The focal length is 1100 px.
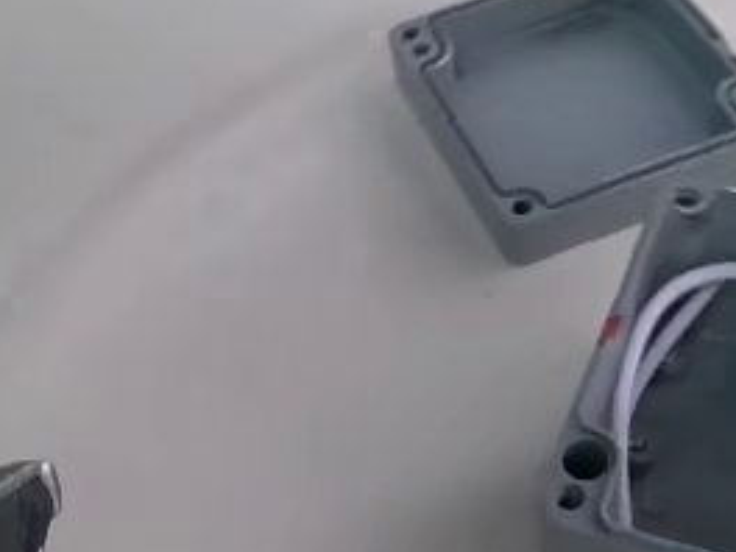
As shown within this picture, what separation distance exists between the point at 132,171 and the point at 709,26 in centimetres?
15.2

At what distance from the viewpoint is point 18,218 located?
11.54 inches

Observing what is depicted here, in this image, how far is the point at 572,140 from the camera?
0.879 feet

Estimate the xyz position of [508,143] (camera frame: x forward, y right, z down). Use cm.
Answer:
(27.0, 3.4, -3.1)

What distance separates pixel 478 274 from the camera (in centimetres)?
25.8

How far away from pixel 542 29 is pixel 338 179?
0.068 metres

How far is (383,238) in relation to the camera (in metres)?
0.269

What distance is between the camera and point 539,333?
24.5 centimetres

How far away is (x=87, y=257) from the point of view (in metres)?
0.280

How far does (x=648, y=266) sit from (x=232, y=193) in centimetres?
12.8

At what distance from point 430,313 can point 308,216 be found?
0.149ft

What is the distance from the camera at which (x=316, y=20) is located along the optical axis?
327 mm

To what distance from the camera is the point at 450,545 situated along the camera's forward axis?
212 mm

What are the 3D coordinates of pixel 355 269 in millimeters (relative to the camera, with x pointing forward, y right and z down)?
(264, -3, -1)

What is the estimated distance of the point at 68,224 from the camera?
289 millimetres

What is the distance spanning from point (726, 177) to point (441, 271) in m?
0.069

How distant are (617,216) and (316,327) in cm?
7.4

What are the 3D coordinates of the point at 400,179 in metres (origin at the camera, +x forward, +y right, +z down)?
(0.282, 0.008, -0.023)
